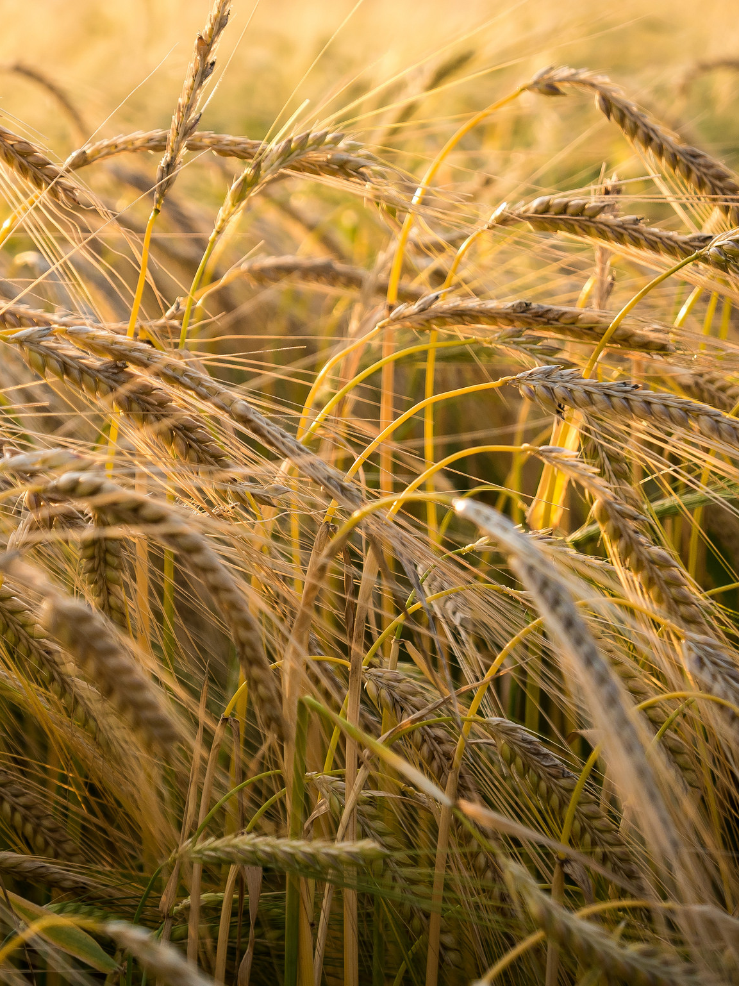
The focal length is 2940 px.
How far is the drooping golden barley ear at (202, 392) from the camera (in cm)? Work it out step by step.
Edges: (72, 325), (361, 497)
Actual span: about 10.6 cm
Apparent span = sqrt((361 - 72)^2 + (497 - 325)^2) = 336 px
Depth = focal length * actual span / apparent span = 2940 * 10.6 / 336 = 92.8 cm
